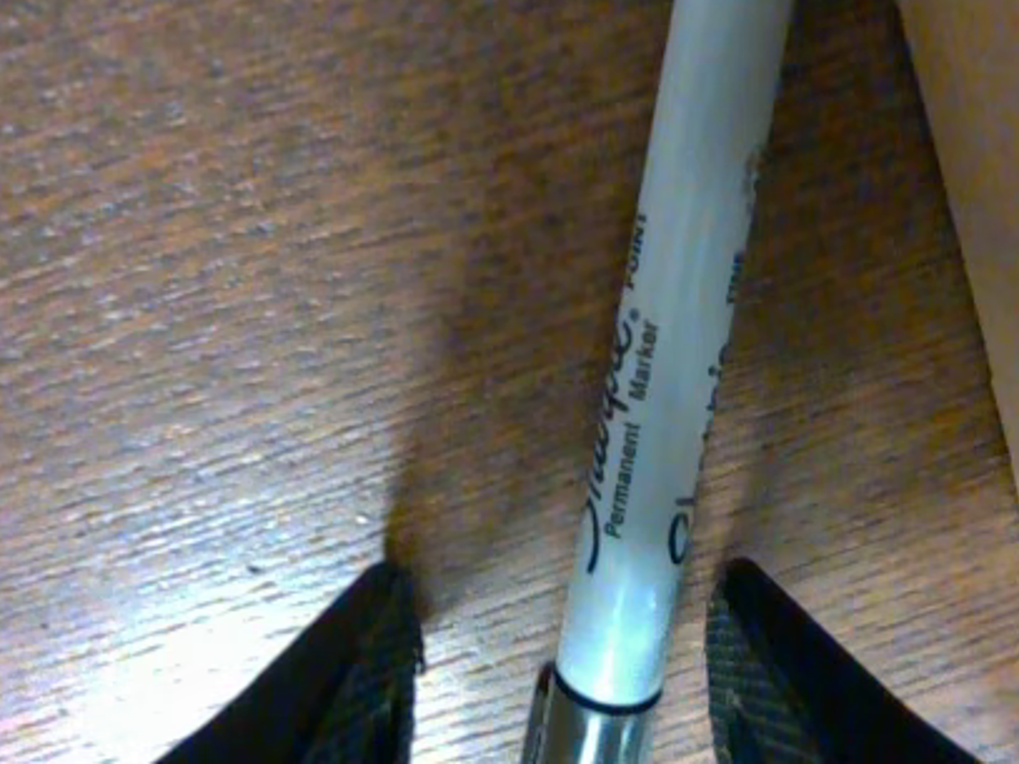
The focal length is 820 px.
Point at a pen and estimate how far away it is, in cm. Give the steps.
Pixel: (599, 692)
Opposite edges: (623, 305), (728, 326)
Size in the image = √((728 - 623)² + (326 - 305)²) = 107 px
True size ≈ 1.1 cm
Distance from the camera = focal length × true size / size in the image = 820 × 1.1 / 107 = 8.4 cm
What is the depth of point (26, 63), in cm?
8.1
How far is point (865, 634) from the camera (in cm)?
10.1
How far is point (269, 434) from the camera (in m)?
0.09
